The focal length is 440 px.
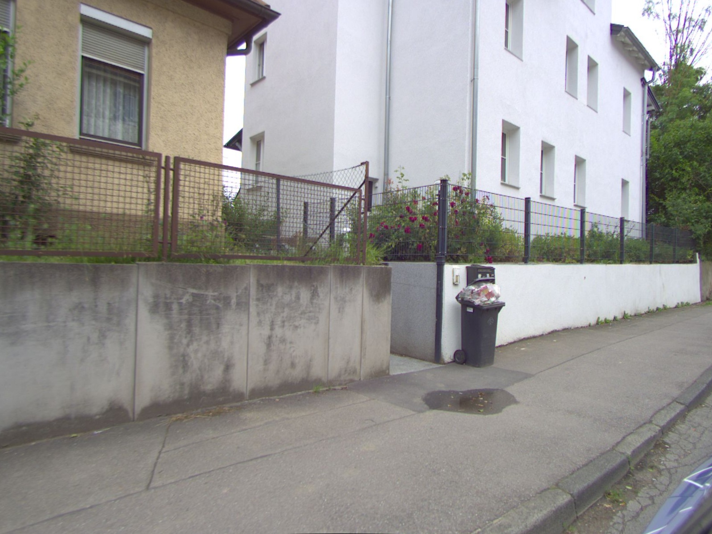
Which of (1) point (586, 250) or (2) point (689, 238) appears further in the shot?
(2) point (689, 238)

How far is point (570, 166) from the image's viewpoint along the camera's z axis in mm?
11870

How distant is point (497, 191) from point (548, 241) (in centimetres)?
211

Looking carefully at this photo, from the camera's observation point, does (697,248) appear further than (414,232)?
Yes

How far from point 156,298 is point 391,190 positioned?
5815 mm

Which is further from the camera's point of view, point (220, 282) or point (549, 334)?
point (549, 334)

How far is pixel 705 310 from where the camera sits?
1310 cm

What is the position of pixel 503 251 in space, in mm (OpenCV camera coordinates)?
(2857, -301, 8692)

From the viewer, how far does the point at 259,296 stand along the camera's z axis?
13.7 feet

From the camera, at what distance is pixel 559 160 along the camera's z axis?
11.4 m

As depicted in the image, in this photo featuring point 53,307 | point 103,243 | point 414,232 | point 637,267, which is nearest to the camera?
point 53,307

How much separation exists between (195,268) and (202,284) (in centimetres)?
15

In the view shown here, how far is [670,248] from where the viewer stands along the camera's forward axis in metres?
15.5

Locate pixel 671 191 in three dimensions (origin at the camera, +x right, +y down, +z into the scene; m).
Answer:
(12.68, -2.92, 18.12)

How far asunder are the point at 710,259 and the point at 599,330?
1192 cm

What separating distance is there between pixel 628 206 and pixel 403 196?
1113cm

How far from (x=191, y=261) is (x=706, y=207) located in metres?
19.9

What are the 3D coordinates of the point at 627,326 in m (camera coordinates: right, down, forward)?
(5.72, 1.21, 9.51)

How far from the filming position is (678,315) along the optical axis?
38.3 feet

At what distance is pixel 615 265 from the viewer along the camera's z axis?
35.0ft

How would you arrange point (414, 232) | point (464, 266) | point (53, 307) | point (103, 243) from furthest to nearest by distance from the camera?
point (414, 232) > point (464, 266) > point (103, 243) > point (53, 307)

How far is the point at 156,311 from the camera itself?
3.54 metres

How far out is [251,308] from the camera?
4.15m
